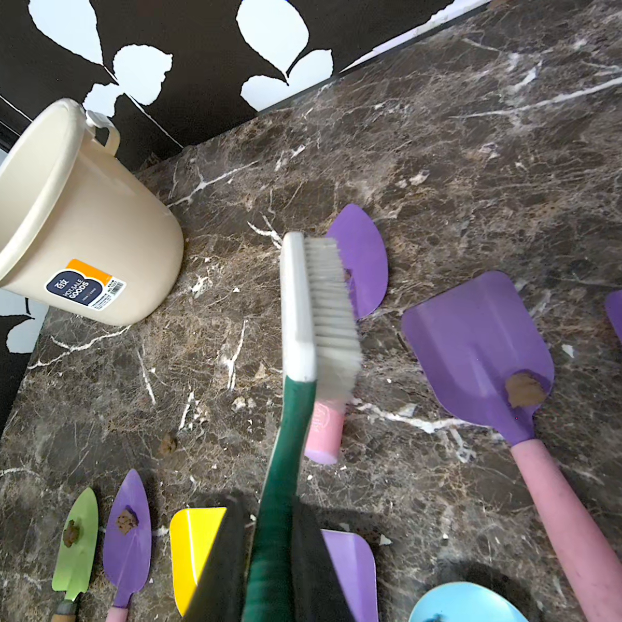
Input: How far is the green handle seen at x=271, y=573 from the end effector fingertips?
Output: approx 2.2 cm
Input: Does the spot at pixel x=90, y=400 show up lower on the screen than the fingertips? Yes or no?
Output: no
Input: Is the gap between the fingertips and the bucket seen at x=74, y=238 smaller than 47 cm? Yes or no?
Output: yes
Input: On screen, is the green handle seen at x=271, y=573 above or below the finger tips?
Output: below
